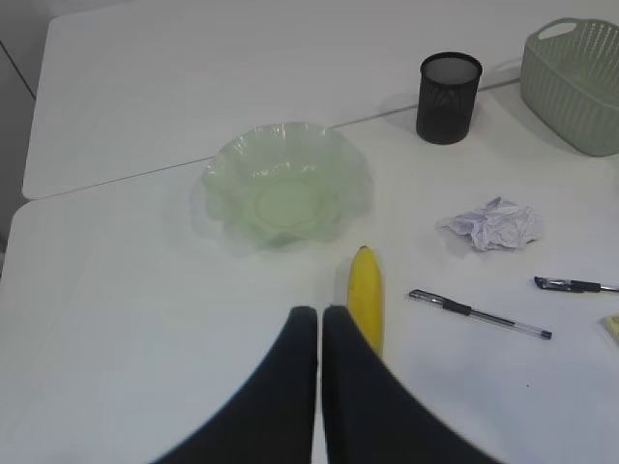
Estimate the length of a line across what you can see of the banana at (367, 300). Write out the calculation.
Physical size ≈ 3.6 cm
Opposite edges: (348, 301), (381, 300)
Apparent size = √((381 - 348)² + (301 - 300)²) = 33 px
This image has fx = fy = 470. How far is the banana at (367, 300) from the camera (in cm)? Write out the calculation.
Depth = focal length · physical size / apparent size = 470 · 3.6 / 33 = 51.3 cm
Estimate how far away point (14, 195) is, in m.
1.353
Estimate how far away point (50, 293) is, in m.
0.600
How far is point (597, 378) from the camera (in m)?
0.477
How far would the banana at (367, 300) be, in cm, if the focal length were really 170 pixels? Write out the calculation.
Depth = focal length · physical size / apparent size = 170 · 3.6 / 33 = 18.5 cm
